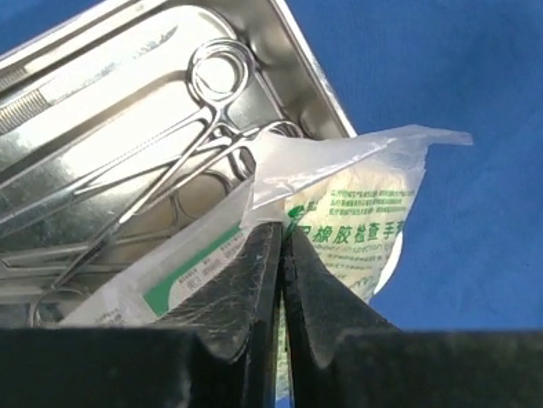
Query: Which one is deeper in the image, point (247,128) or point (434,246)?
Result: Point (434,246)
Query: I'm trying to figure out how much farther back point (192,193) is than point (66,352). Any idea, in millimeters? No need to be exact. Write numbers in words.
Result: Two hundred twelve millimetres
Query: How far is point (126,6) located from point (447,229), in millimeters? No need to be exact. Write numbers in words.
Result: Two hundred eight millimetres
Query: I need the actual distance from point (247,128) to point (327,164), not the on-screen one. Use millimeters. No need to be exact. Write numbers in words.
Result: One hundred sixteen millimetres
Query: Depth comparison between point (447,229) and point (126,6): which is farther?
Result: Point (447,229)
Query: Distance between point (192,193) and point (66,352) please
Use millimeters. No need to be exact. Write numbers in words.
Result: Two hundred fourteen millimetres
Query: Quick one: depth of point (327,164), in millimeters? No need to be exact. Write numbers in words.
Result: One hundred forty-three millimetres
